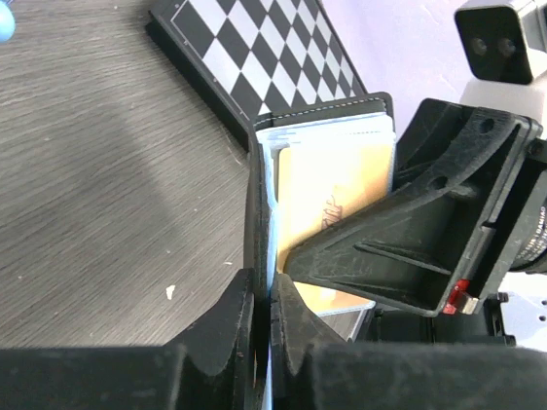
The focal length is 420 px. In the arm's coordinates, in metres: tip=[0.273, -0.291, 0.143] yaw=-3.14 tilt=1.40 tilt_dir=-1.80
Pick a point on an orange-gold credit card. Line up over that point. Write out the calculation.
Orange-gold credit card: pixel (332, 177)
Going straight down, the gripper lands at: (66, 321)
Gap right in the picture ~ 0.032 m
Gap up in the picture ~ 0.051 m
Picture right, in the arm's axes = (cos(yaw), sin(yaw)) = (cos(-3.14), sin(-3.14)) = (-1.000, -0.002)
Picture up, in the arm's axes = (-sin(yaw), cos(yaw)) = (0.002, -1.000)
Move = gap right * picture right + gap up * picture up = 0.032 * (-1.000, -0.002) + 0.051 * (0.002, -1.000) = (-0.032, -0.051) m
Target = tip + move = (0.273, -0.291) + (-0.032, -0.051) = (0.241, -0.342) m
Distance to move = sqrt((-0.032)**2 + (-0.051)**2) = 0.060 m
Lined up already (within 0.02 m)? 0.060 >= 0.02, so no
